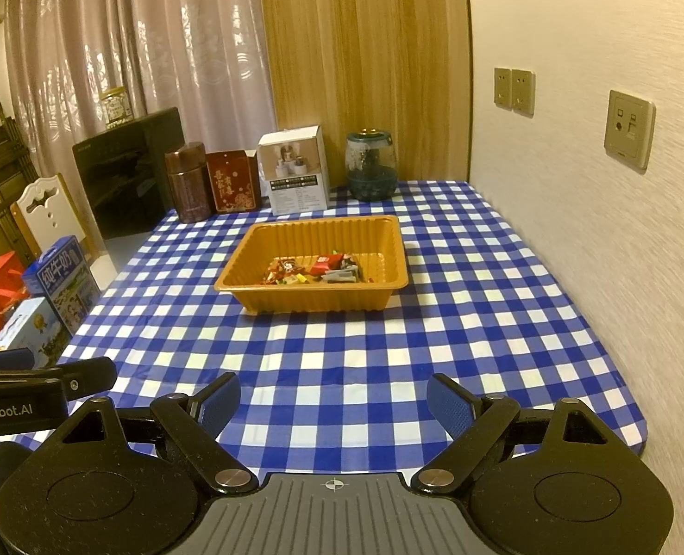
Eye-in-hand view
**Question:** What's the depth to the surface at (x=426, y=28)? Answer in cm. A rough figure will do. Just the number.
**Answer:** 67

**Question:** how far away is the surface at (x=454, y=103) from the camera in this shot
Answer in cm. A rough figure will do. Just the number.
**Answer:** 79

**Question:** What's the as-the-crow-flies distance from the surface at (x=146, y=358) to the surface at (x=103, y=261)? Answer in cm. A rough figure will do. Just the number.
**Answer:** 124

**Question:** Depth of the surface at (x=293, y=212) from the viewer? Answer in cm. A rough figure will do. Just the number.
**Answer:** 81

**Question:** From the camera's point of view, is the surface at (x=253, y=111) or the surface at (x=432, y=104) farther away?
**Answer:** surface at (x=253, y=111)

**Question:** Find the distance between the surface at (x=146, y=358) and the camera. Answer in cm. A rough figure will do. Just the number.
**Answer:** 44

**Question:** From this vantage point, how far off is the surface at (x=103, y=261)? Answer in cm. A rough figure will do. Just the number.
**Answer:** 135

